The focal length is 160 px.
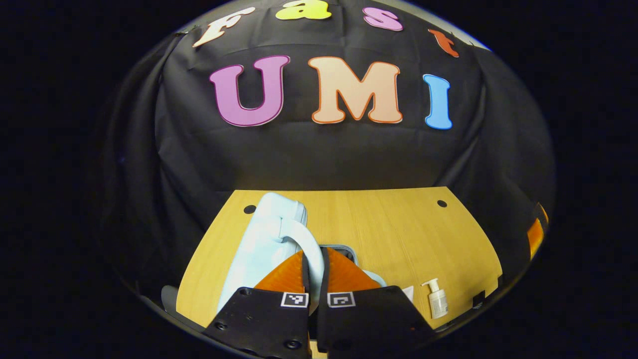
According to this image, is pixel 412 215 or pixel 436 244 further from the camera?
pixel 412 215

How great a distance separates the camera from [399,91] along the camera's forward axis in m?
0.449

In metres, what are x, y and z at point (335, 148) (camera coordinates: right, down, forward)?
(0.066, -0.146, 0.583)

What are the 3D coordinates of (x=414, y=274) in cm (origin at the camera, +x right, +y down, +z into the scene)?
(26.8, 28.9, 31.1)

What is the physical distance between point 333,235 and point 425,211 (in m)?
0.393

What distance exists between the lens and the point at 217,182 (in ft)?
2.242

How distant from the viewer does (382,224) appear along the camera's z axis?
1.651ft

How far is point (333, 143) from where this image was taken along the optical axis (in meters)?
0.571

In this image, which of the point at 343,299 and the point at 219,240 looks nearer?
the point at 343,299

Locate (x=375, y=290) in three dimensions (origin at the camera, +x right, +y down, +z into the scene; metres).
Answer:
(0.032, 0.068, 0.066)

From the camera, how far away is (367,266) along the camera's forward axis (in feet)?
1.202

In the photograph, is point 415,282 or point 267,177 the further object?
point 267,177

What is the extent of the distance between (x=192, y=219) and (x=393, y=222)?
104.7 centimetres

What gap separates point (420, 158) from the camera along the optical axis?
597 mm

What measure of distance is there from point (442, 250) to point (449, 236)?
0.282ft

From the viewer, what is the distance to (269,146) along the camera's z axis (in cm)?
57.3

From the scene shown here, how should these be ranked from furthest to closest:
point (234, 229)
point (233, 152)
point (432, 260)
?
point (233, 152) > point (234, 229) > point (432, 260)

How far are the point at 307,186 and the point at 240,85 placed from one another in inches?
21.51

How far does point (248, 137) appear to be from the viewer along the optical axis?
21.53 inches

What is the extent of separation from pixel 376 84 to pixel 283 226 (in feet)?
1.924

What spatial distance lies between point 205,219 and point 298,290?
100.8cm

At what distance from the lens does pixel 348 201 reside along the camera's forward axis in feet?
2.043

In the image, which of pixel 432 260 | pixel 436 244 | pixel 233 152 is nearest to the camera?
pixel 432 260
